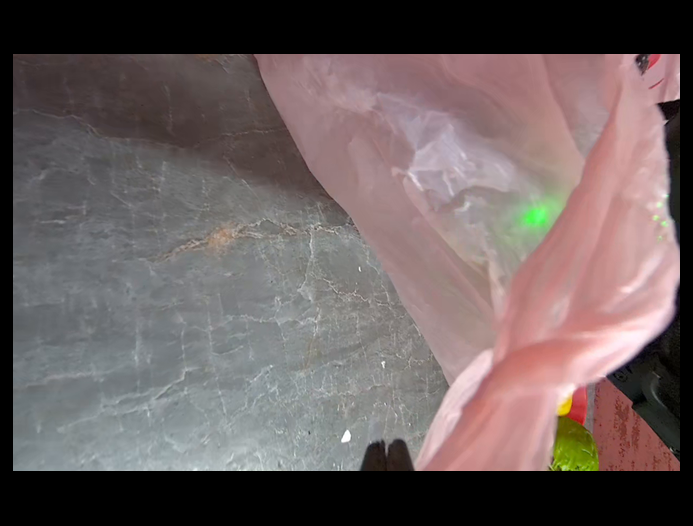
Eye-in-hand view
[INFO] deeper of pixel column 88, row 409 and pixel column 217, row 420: Pixel column 217, row 420.
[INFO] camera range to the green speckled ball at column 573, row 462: 36.5cm.
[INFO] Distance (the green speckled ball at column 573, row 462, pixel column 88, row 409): 42.5cm.
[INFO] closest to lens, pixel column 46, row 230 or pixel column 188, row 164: Pixel column 46, row 230.
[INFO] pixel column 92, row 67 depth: 18.9cm.
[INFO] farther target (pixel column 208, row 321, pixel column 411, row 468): Pixel column 208, row 321.
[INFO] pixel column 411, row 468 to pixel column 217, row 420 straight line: 17.7cm.
